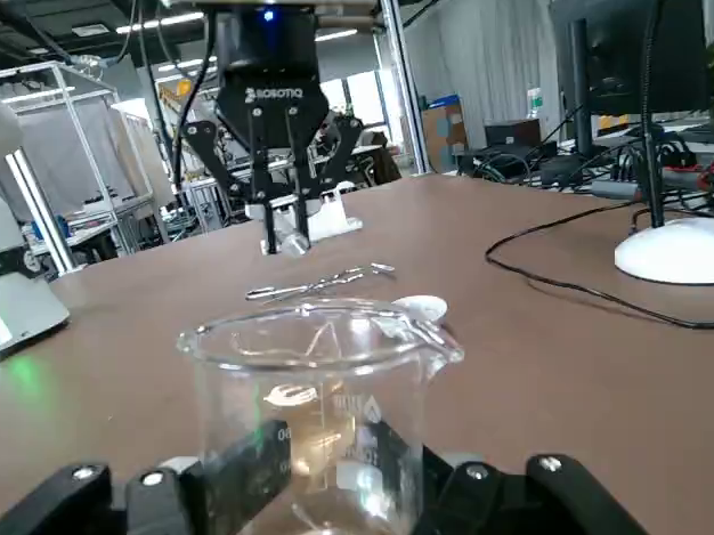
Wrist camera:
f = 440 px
Taking depth into account, what's the distance between the spot at (445,337) and the spot at (617,86)?
Around 38.0 in, point to point.
Taking depth into account, what's the distance between the spot at (436,384) and the spot at (261,266)?
Around 21.7 in, point to point.
Taking depth into account, what's the distance between the spot at (630,380) and the spot at (91,395)?
Around 20.5 in, point to point.
